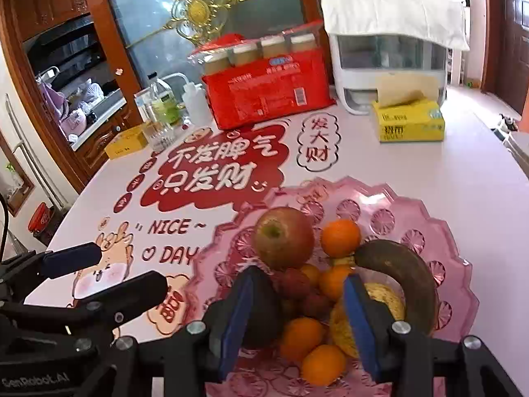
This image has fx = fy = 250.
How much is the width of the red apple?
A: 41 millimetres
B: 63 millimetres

B

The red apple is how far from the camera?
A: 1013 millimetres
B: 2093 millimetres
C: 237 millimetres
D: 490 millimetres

C

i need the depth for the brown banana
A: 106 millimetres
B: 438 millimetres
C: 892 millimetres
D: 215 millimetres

D

